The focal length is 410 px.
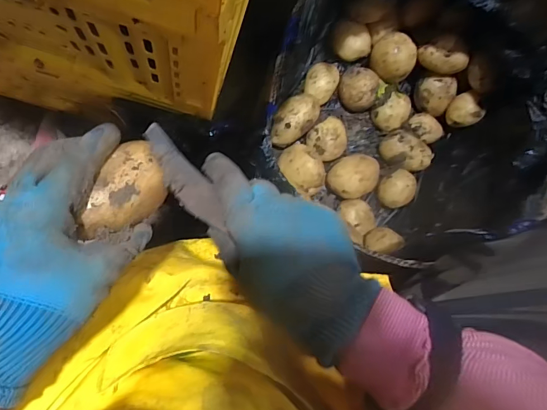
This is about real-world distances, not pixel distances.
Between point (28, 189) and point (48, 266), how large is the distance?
51 millimetres

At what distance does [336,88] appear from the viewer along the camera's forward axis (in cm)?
76.5

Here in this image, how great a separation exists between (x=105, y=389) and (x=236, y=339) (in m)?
0.097

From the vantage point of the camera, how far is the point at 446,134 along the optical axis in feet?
2.606

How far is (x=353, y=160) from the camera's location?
70.2cm

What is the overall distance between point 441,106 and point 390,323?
0.616m

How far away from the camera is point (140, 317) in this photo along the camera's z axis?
337 mm

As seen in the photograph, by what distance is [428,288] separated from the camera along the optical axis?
382 millimetres

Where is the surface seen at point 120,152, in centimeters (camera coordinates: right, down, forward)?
(-10.9, -3.7, 28.1)

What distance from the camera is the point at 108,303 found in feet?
1.104

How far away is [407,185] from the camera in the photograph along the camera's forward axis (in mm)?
735

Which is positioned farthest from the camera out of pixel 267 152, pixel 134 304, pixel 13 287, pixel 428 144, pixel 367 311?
pixel 428 144

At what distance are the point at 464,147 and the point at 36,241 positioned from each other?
728 mm

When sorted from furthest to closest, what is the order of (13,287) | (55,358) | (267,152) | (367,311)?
(267,152) → (55,358) → (367,311) → (13,287)

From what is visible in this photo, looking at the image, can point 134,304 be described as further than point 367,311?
Yes

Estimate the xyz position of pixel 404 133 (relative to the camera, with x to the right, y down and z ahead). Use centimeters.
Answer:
(22.8, -12.7, 75.9)

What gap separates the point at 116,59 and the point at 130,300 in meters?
0.229

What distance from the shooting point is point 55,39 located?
0.384m

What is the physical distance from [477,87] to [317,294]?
0.625 metres

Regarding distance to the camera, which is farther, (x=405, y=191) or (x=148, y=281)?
(x=405, y=191)

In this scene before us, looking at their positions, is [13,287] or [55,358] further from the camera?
[55,358]

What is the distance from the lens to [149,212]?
0.294 m

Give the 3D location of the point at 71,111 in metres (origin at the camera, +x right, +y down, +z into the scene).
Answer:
(-0.335, -0.155, 0.645)
